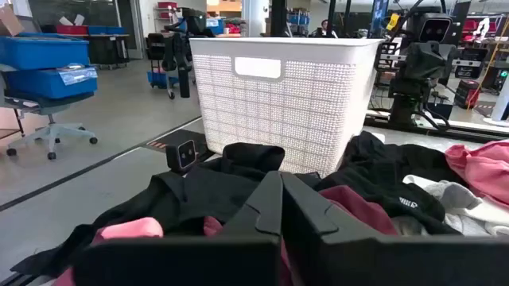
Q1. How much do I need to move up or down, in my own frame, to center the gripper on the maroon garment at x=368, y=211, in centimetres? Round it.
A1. 6 cm down

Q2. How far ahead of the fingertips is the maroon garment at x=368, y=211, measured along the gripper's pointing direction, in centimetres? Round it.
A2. Approx. 7 cm

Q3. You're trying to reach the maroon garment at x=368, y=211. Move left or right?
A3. Right

